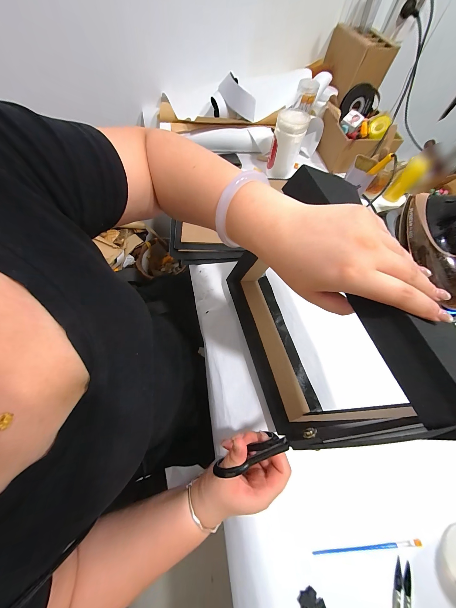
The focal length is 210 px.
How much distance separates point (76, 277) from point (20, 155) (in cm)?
10.5

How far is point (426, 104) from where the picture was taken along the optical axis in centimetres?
91.1

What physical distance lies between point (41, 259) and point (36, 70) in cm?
86.5

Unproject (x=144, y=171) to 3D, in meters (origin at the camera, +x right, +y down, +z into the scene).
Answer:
(-0.106, -0.169, 0.261)

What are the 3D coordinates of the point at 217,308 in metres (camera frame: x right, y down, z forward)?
(-0.022, 0.011, 0.449)

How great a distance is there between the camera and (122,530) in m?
0.27

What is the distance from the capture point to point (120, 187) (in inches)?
9.72

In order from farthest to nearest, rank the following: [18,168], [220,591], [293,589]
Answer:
[220,591] > [293,589] > [18,168]

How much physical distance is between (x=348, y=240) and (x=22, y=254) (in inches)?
10.61

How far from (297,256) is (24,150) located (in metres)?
0.25

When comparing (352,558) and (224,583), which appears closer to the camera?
(352,558)

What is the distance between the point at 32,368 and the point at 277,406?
315 millimetres

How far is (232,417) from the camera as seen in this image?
357 millimetres

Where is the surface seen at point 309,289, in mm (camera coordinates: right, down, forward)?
(79, -14, 199)

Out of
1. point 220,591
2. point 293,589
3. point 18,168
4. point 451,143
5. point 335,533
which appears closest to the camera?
point 18,168

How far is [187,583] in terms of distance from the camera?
78.0cm

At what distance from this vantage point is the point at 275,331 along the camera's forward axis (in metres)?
0.42

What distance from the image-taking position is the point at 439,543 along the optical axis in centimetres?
30.5

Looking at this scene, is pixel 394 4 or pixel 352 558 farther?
pixel 394 4

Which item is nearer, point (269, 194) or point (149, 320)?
point (269, 194)

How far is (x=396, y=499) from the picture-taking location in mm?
339

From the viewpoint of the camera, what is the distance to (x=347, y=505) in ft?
1.10

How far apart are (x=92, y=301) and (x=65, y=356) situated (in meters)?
0.06
